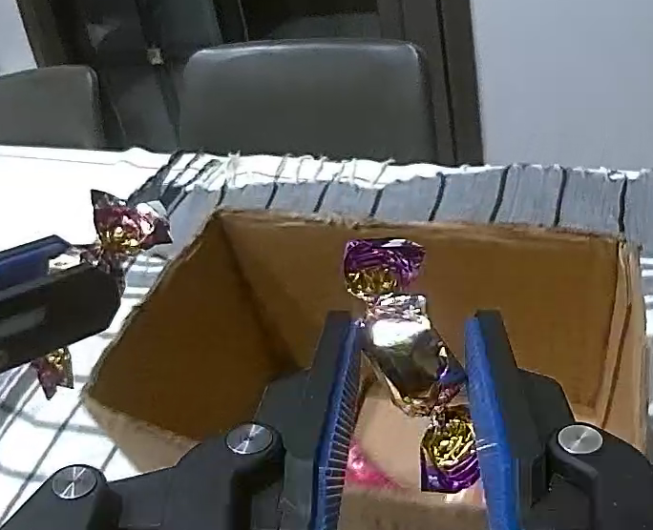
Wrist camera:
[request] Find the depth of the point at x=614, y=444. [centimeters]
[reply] Roughly 7.6 cm
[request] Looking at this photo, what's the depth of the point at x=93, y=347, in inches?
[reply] Roughly 19.9 in
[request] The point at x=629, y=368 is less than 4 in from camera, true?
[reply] No
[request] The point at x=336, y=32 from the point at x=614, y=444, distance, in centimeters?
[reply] Roughly 329.3 cm
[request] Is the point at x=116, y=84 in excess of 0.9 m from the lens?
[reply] Yes
